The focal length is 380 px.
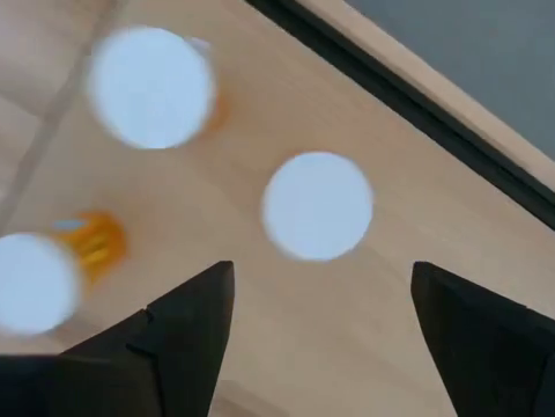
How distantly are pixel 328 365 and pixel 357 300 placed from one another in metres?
0.050

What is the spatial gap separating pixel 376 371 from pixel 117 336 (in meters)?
0.223

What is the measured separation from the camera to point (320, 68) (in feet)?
0.695

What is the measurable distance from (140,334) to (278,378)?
8.29 inches

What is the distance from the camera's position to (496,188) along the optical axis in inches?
8.64

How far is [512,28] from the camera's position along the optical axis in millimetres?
766

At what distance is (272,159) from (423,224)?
0.331 ft

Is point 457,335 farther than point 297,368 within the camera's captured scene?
No

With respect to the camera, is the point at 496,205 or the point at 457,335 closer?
the point at 457,335

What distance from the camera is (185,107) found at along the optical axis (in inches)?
5.92

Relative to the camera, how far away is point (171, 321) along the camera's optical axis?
0.069 meters

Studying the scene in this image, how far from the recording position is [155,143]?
0.504ft

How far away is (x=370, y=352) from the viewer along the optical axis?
0.800 feet

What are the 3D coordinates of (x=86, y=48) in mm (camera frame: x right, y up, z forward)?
(-130, 109, 259)

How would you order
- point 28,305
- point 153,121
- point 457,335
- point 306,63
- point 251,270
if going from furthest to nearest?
point 251,270 → point 306,63 → point 28,305 → point 153,121 → point 457,335

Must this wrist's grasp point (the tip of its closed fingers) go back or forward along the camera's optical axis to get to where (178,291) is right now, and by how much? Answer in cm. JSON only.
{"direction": "back", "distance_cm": 2.5}

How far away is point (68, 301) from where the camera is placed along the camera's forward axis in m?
0.173

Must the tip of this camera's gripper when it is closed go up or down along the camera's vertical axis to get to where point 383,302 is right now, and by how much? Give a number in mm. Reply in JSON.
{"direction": "down", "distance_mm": 41}

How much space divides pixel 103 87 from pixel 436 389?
0.867ft

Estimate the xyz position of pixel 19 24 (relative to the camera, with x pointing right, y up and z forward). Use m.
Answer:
(-0.174, 0.124, 0.258)

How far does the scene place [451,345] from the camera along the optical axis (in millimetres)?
82

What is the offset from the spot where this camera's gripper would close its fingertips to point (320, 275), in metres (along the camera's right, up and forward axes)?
(0.013, -0.023, 0.126)

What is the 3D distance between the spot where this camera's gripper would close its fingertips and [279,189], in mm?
58

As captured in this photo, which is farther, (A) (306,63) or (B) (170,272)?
(B) (170,272)

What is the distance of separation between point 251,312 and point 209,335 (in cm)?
16.4

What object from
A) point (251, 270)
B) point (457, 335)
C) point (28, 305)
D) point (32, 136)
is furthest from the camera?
point (32, 136)

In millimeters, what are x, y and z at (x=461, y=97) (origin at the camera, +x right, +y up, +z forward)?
(122, 73, 241)
